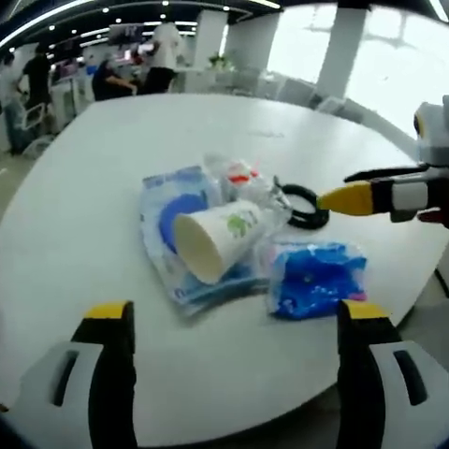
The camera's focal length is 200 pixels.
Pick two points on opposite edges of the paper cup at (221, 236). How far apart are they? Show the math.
Physical span ≈ 5.7 cm
Edge pixels: (197, 213), (241, 256)
Apparent span = √((241 - 197)² + (256 - 213)²) = 62 px
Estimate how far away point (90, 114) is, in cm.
55.5
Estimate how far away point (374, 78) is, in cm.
155.9
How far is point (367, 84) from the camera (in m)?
1.707
